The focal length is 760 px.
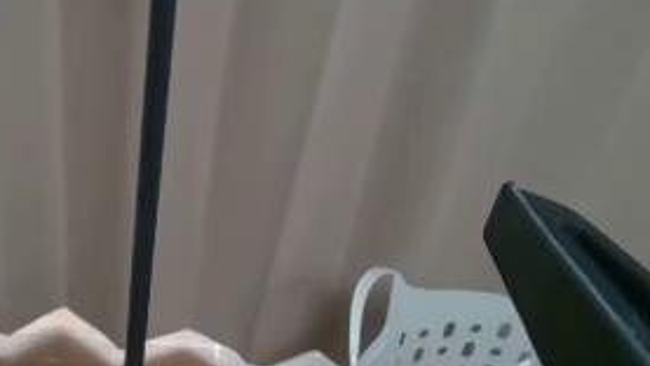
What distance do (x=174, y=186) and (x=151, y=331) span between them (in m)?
0.266

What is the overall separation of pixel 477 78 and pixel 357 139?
16.2 cm

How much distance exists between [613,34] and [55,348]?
875 mm

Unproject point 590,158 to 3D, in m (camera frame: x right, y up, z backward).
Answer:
(0.336, 0.029, -1.093)

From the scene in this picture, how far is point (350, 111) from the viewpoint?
3.308ft

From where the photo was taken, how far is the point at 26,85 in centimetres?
93.7

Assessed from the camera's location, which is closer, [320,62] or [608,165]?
[320,62]

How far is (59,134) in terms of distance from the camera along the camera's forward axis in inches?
39.18

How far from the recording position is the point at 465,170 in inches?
41.75

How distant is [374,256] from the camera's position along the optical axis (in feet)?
3.708

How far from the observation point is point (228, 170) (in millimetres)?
1058

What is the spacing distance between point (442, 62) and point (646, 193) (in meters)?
0.363

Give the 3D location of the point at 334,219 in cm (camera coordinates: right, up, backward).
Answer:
(1.0, -5.2, -110.1)

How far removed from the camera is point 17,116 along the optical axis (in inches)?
37.33

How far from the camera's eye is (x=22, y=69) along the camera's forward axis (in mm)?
923

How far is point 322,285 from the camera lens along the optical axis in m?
1.163

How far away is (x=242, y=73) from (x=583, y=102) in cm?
42.3

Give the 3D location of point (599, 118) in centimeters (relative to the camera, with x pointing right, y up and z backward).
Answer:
(33.6, 7.8, -106.4)

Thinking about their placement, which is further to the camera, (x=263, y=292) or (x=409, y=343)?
(x=263, y=292)

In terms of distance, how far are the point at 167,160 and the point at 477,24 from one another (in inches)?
16.29

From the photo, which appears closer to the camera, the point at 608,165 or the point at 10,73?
the point at 10,73
